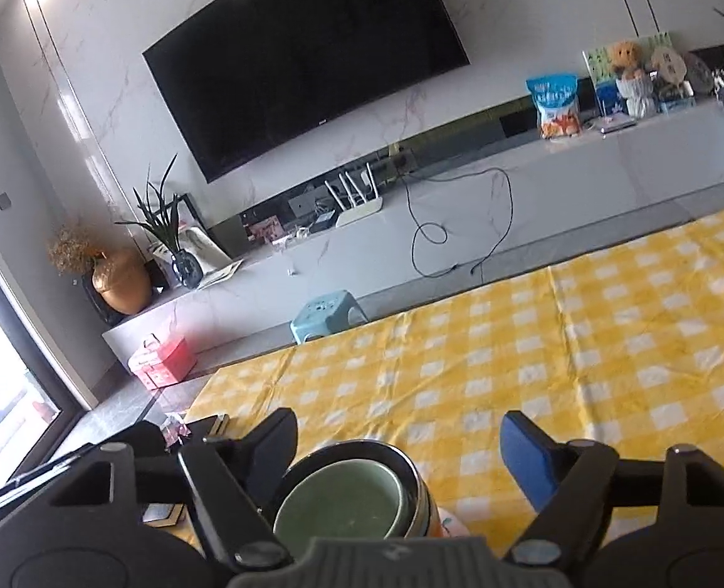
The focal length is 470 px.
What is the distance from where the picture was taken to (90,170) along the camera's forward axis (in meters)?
2.16

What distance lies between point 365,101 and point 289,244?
25.42 inches

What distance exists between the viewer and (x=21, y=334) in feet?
7.06

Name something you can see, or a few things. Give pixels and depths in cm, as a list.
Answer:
- cloth [690, 323]: 41.3 cm

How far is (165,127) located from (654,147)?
204.3cm

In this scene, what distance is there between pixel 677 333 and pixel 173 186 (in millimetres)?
2167

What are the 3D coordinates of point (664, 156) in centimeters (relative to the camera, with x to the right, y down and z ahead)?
(106.2, -50.2, 136.7)

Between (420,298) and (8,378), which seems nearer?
(420,298)

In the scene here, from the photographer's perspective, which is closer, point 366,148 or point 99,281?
point 366,148

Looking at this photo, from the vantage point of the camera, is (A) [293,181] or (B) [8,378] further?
(B) [8,378]

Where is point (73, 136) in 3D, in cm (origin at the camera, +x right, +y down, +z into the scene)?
(-156.7, -84.7, 207.9)

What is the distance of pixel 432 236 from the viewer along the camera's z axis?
170.4 centimetres

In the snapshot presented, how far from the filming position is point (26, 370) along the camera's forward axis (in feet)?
7.20

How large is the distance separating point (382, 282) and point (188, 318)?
976 millimetres

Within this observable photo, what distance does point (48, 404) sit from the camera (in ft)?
7.45

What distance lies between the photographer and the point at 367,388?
60.5cm

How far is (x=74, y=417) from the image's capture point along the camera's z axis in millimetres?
2314

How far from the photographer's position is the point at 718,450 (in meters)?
0.28
